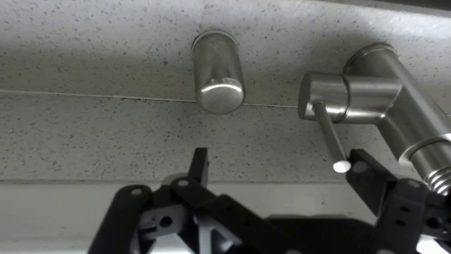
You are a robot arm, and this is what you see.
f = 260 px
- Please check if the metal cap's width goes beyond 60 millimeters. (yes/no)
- no
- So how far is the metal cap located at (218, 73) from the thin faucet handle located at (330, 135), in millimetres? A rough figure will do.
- Just about 97 millimeters.
